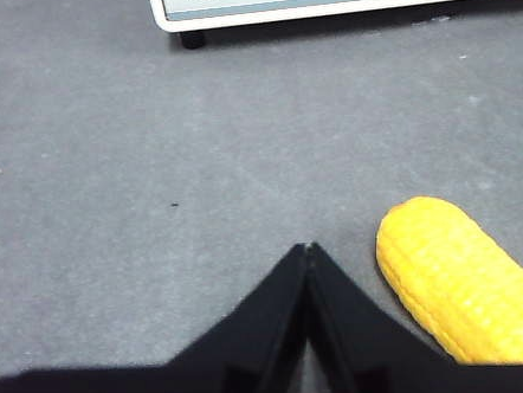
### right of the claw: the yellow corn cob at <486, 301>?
yep

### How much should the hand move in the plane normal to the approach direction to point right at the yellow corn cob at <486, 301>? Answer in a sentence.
To center the yellow corn cob at <486, 301> on the tool axis, the gripper moves 6.2 centimeters right and 4.4 centimeters down.

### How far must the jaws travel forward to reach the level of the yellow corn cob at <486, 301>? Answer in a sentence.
Projected onto the approach axis, the distance from the fingertips to the yellow corn cob at <486, 301> comes to 5.4 centimeters.

